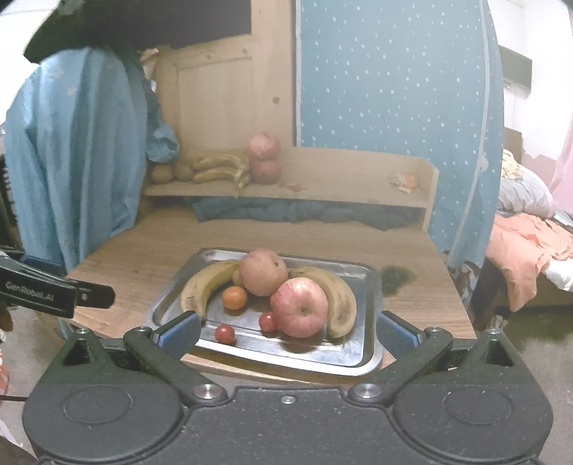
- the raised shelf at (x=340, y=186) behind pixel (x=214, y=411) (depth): 51.9 cm.
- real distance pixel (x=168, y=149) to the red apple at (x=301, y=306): 52.6 cm.
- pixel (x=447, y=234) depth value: 59.9 cm.
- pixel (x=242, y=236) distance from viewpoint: 52.7 cm.
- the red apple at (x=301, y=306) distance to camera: 28.6 cm.
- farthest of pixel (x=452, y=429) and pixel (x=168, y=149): Pixel (x=168, y=149).
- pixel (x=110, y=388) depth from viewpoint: 4.7 cm.
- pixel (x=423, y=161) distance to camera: 51.8 cm.
